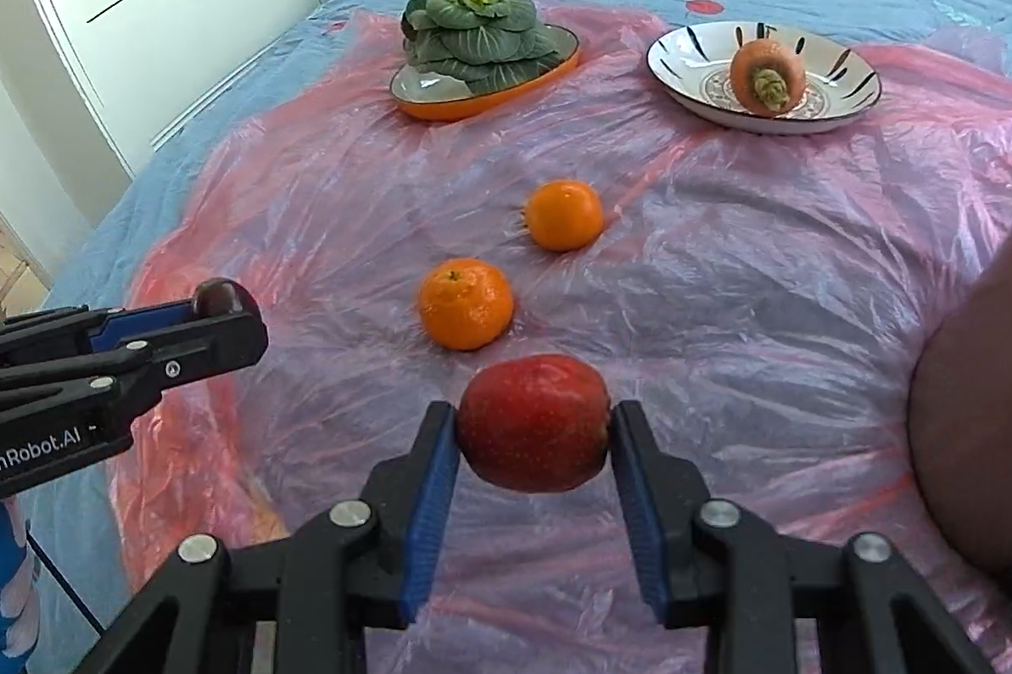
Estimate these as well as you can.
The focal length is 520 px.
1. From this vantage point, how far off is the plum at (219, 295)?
6.3 in.
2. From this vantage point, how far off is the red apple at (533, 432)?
4.1 in.
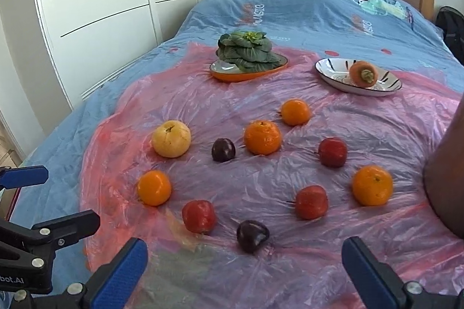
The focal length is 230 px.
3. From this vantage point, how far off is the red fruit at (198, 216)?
8.1 in.
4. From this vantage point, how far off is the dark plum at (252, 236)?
7.6 in.
